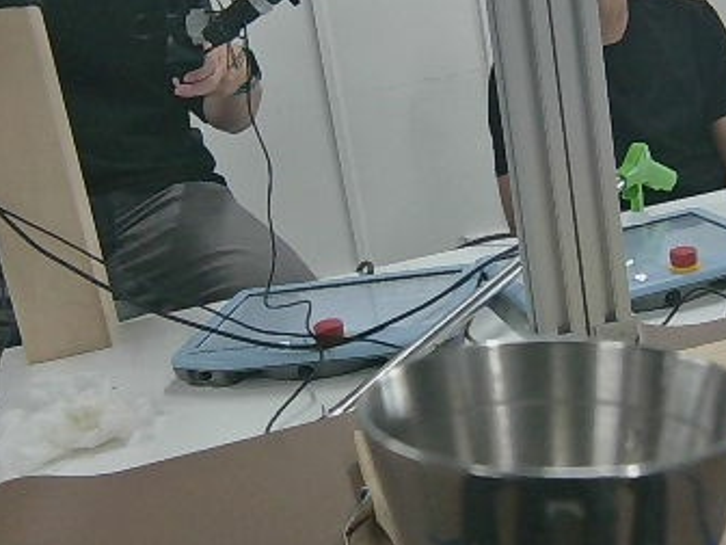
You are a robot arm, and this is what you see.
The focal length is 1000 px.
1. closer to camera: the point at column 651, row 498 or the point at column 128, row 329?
The point at column 651, row 498
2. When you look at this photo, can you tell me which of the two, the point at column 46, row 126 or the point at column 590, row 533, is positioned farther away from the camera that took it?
The point at column 46, row 126
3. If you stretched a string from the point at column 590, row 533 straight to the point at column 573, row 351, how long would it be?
4.6 centimeters
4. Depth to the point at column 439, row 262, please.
128.1 centimeters
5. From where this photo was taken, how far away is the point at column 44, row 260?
118.4 centimeters
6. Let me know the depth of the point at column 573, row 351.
15.3 centimeters
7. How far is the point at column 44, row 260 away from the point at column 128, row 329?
14.2 centimeters
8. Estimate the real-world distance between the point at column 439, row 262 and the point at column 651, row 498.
117.4 centimeters
